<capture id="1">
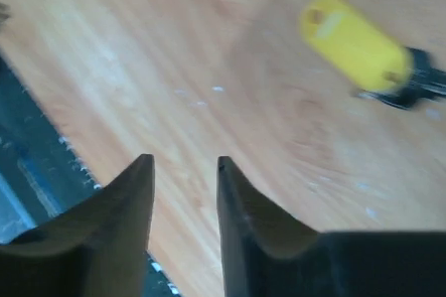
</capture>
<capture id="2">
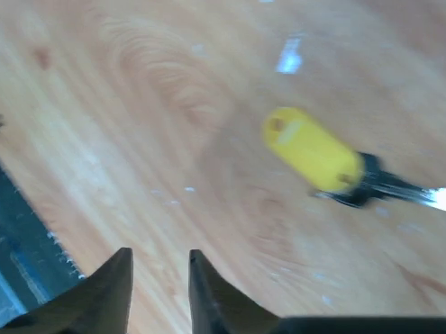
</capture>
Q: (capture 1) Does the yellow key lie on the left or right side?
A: right
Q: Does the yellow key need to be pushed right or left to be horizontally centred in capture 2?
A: left
